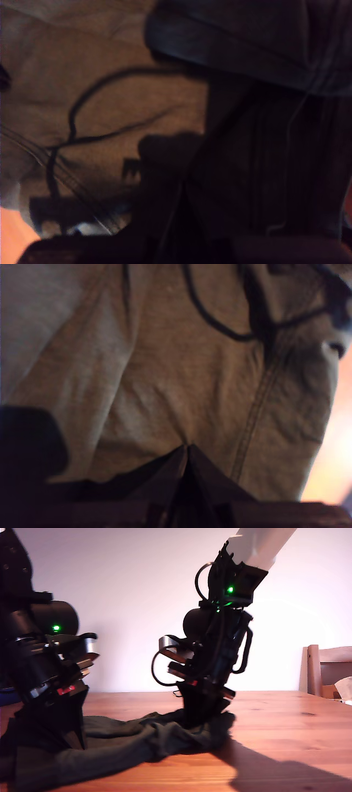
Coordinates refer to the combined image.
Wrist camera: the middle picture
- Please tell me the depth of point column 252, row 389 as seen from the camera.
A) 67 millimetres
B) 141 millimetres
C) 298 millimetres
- B
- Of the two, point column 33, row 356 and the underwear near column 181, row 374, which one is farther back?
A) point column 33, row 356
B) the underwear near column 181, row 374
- B
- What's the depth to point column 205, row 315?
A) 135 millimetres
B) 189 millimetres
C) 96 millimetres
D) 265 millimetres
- A
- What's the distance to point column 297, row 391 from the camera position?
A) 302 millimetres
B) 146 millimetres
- B
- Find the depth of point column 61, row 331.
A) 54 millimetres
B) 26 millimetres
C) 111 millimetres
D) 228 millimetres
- C
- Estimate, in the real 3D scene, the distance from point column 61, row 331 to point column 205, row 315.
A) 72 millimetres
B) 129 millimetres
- A
